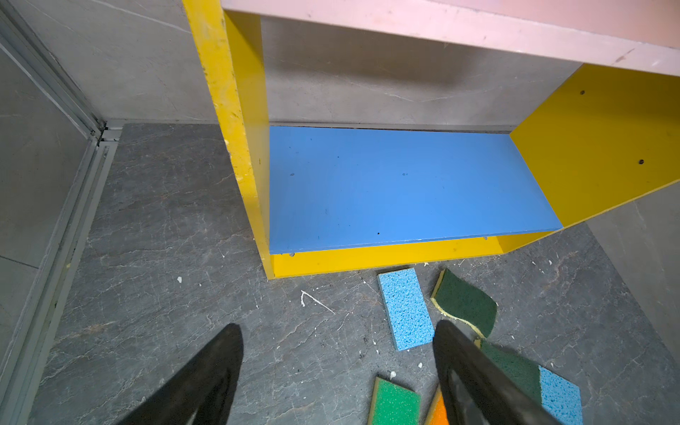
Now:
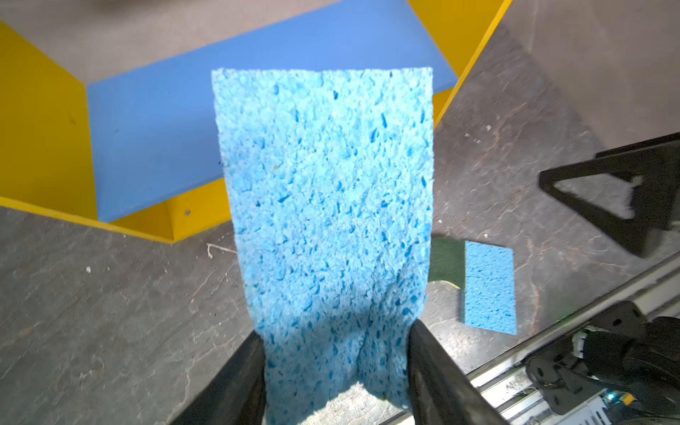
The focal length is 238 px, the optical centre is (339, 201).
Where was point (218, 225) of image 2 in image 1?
[315, 275]
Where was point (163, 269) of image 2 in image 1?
[255, 304]
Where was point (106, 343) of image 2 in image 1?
[179, 369]
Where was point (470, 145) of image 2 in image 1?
[536, 273]
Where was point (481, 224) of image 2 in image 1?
[547, 351]
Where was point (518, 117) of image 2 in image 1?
[573, 261]
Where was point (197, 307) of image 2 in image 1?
[281, 356]
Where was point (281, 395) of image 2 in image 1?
moved
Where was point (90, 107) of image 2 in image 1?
[270, 145]
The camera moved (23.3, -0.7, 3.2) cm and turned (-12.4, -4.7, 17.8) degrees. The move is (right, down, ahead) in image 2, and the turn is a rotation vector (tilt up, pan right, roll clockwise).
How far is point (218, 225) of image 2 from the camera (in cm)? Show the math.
Match in image 1: (315, 275)
Lens distortion: small
Without the rotation = (315, 275) rotated by (12.4, 4.7, -17.8) degrees = (350, 223)
Disparity in x = 350 - 218 = 132 px
Pixels from centre = 350 - 339 = 11 px
Depth = (focal length * move right - pixels from centre * move ahead) / disparity = (238 * 23.3 - 11 * 3.2) / 132 = (5545.4 - 35.2) / 132 = 5510.2 / 132 = 41.7 cm
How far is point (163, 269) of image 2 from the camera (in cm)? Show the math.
Match in image 1: (255, 304)
Lens distortion: small, but non-square pixels can throw off triangulation
Depth: about 40.3 cm
